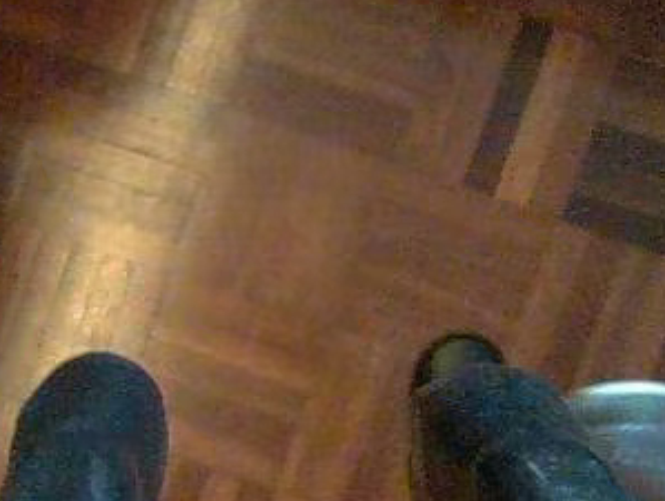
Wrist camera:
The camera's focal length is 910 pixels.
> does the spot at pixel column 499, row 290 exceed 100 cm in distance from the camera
No.
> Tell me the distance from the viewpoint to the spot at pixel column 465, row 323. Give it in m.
~0.657 m.
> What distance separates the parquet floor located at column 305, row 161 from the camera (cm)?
~65.9 cm.
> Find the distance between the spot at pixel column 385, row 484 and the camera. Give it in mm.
~644 mm.
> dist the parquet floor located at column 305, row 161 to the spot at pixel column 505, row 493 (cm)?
~59.1 cm.
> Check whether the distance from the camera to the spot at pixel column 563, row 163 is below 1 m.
Yes.
